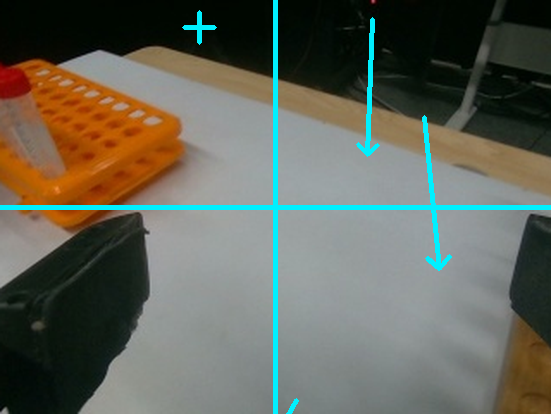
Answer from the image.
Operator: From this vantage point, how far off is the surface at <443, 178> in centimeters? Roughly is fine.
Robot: about 33cm
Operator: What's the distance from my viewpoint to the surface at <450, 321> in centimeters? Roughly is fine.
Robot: about 22cm
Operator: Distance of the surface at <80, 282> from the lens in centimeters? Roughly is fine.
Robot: about 6cm
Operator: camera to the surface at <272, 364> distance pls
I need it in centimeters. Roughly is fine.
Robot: about 21cm
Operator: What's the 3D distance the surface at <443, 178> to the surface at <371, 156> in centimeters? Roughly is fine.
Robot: about 7cm
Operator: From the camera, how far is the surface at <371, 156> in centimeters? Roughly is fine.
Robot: about 35cm
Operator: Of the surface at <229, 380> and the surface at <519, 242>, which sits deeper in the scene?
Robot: the surface at <519, 242>
